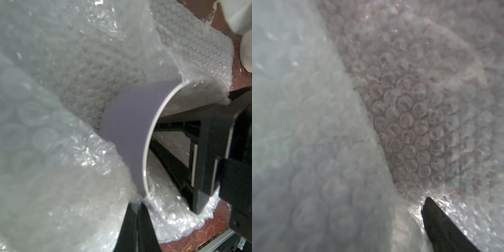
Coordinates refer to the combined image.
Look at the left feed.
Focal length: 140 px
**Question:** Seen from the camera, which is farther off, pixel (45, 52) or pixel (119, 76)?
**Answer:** Pixel (119, 76).

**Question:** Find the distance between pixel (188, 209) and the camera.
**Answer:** 10 cm.

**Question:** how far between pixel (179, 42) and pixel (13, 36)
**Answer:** 18 cm.

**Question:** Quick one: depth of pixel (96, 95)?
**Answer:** 14 cm.

